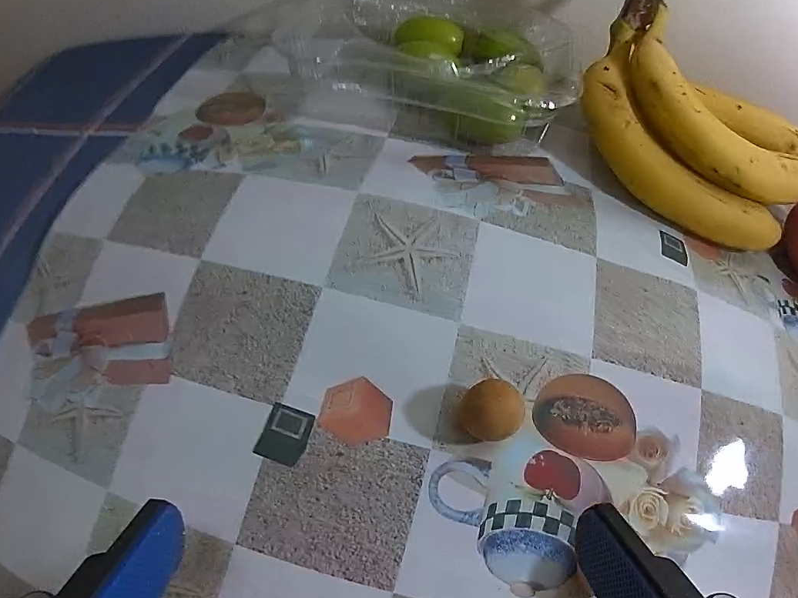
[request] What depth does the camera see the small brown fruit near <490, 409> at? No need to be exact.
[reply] 7 in.
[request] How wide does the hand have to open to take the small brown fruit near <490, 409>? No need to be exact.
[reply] 1 in.
